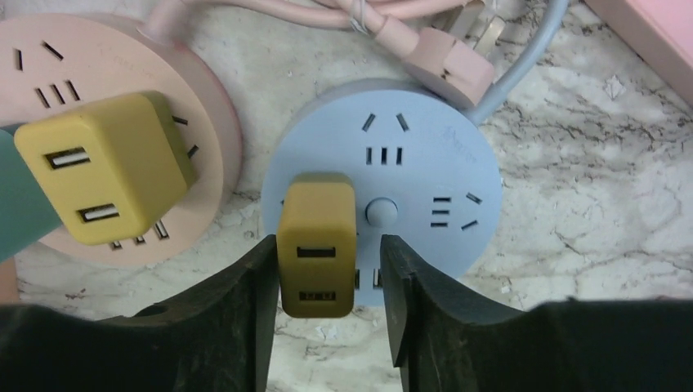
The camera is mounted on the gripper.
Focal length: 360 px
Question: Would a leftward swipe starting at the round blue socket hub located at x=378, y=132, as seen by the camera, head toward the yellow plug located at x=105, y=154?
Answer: yes

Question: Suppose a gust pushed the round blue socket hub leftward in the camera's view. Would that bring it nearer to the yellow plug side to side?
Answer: yes

